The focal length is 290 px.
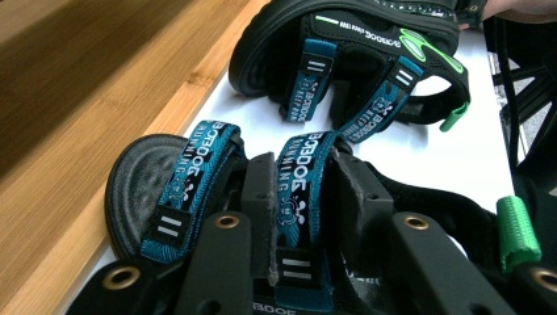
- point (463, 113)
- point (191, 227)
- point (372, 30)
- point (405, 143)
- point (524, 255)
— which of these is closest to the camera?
point (524, 255)

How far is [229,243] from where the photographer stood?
62mm

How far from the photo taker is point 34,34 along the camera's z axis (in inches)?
9.18

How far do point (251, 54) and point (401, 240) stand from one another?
15.4 cm

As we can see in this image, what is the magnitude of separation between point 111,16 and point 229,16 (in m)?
0.108

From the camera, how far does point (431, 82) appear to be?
0.898 ft

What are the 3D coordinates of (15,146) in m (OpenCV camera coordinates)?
(-0.165, -0.007, 0.177)

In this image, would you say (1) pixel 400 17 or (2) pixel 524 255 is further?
(1) pixel 400 17

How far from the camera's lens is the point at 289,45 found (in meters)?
0.191

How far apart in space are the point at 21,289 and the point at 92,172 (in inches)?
2.63

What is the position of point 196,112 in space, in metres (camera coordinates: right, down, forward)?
(-0.061, -0.034, 0.212)

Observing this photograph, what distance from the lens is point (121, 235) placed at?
13.1 cm

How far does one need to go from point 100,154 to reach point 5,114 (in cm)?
7.3

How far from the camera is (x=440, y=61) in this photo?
0.637 ft

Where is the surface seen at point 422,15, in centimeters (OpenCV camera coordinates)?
(10.5, -10.5, 20.7)

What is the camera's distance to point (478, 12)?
265 mm

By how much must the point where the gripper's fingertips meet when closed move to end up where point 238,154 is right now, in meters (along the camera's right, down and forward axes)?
(-0.027, -0.009, 0.010)

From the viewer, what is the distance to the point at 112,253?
0.153 m

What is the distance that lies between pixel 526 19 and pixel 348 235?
0.389 m

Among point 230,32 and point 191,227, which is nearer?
point 191,227

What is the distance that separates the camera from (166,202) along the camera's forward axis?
0.115 m

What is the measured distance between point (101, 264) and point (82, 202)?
39mm

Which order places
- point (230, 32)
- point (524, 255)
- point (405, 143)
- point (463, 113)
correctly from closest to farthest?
point (524, 255), point (463, 113), point (405, 143), point (230, 32)

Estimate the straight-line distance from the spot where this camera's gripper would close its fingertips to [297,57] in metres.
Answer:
0.097

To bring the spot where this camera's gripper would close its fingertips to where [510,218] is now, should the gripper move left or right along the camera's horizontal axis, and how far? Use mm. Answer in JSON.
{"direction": "right", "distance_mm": 57}

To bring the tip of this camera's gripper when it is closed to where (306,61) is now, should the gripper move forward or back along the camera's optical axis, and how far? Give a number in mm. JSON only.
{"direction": "forward", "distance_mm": 62}
